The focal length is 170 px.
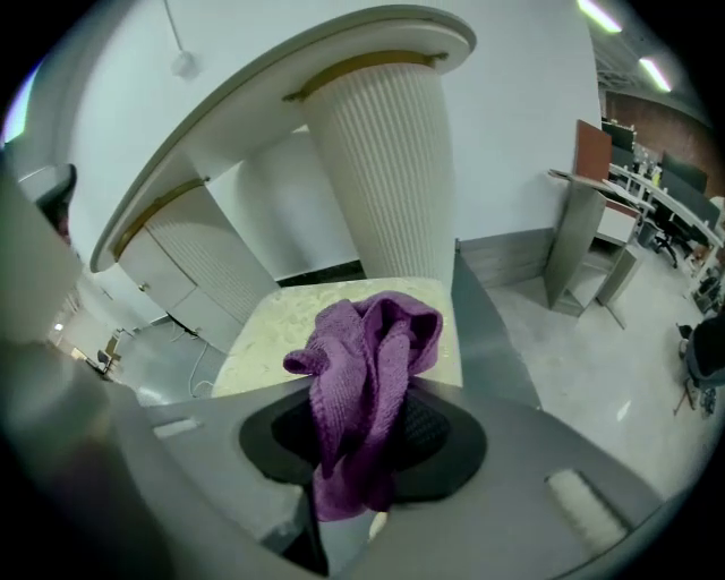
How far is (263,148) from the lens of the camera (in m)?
0.497

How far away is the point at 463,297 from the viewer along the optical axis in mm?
642

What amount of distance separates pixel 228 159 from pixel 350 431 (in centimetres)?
84.8

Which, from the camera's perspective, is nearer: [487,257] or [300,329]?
[300,329]

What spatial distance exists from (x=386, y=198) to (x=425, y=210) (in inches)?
3.07

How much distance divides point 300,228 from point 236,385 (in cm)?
71.9

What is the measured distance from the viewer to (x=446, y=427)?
0.051 metres

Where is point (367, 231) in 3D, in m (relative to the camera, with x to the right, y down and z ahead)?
(0.011, -0.125, 0.352)

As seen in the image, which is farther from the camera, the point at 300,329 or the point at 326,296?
the point at 326,296

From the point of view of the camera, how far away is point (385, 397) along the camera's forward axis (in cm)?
7.8

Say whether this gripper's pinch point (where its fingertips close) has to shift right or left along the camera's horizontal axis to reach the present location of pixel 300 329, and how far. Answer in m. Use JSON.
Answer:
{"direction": "left", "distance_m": 0.076}

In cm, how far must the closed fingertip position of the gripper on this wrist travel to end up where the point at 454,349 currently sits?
11.2

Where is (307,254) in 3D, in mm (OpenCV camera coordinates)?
(-286, -187, 853)

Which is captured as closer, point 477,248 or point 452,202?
point 452,202

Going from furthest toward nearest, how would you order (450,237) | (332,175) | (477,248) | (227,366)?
1. (477,248)
2. (450,237)
3. (332,175)
4. (227,366)

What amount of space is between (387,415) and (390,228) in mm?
317

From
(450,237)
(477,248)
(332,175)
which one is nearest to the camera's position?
(332,175)

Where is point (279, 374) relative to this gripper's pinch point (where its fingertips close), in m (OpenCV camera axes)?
(-0.092, 0.047, 0.071)

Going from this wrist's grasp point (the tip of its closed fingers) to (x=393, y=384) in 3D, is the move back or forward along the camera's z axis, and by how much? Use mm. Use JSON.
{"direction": "back", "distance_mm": 26}

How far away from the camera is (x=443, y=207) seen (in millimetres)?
300

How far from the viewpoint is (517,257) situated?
805 mm

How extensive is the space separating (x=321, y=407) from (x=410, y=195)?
0.310 meters

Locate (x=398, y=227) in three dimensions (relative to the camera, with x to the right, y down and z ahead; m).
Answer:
(0.070, -0.125, 0.320)

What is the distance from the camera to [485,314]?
1.844 feet

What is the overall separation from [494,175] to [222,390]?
1.099 m

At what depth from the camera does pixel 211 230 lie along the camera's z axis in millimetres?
393

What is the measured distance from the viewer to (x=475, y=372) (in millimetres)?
445
